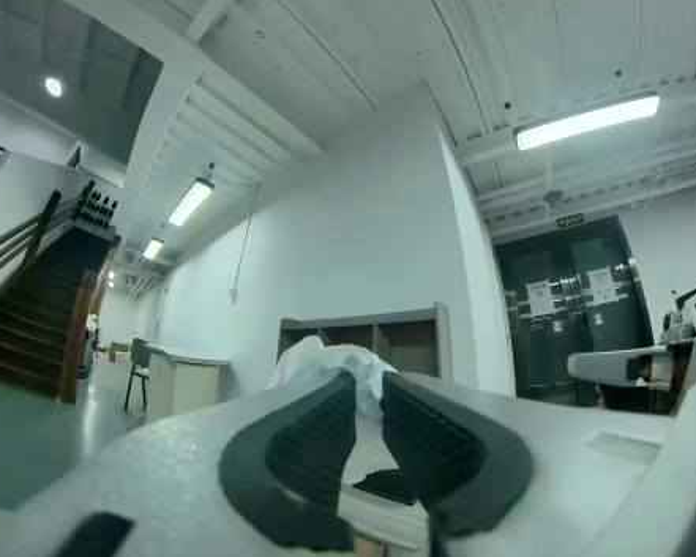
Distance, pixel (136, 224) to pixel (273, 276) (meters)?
3.59 metres.
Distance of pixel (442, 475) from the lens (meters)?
0.07 metres.
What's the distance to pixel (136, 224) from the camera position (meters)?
3.31 metres.
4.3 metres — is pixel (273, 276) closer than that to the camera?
Yes.
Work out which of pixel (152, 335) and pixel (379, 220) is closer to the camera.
Pixel (379, 220).
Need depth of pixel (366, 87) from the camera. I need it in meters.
1.45 metres.
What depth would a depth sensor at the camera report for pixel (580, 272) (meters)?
2.48 metres.
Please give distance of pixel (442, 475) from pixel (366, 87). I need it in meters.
2.03 metres.
